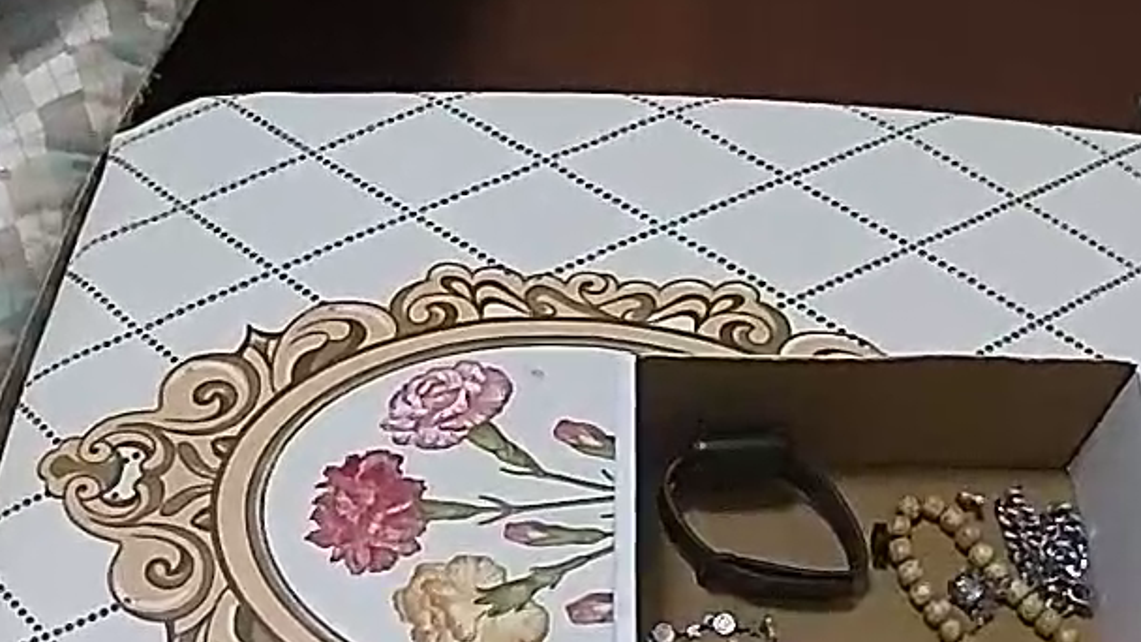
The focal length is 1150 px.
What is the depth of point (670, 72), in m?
1.164
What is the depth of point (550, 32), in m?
1.194
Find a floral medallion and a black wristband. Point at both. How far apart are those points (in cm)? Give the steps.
Floral medallion: pixel (357, 507), depth: about 41.0 cm
Black wristband: pixel (753, 457), depth: about 38.9 cm
Difference in the image plane: about 14.1 cm
Depth difference = 41.0 - 38.9 = 2.1 cm
Total distance = sqrt(difference in the image plane^2 + depth difference^2) = sqrt(14.1^2 + 2.1^2) = 14.3 cm
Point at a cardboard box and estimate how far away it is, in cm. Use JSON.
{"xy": [897, 430], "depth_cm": 39.1}
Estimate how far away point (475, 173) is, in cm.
49.3
